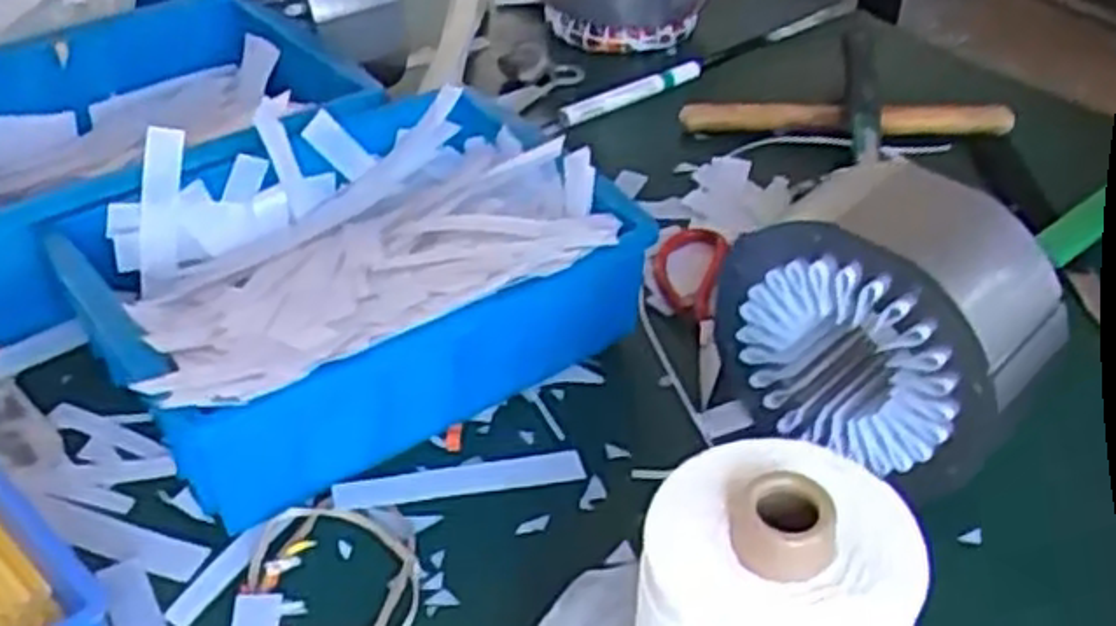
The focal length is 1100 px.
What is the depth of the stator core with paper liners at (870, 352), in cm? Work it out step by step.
Edges: (732, 245), (1029, 386)
Physical size ≈ 16.4 cm
Size in the image = √((1029 - 732)² + (386 - 245)²) = 329 px
Distance = focal length × physical size / size in the image = 1100 × 16.4 / 329 = 54.8 cm
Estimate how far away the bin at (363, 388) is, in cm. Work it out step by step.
Edges: (161, 435), (638, 207)
Physical size ≈ 28.8 cm
Size in the image = √((638 - 161)² + (435 - 207)²) = 529 px
Distance = focal length × physical size / size in the image = 1100 × 28.8 / 529 = 59.9 cm
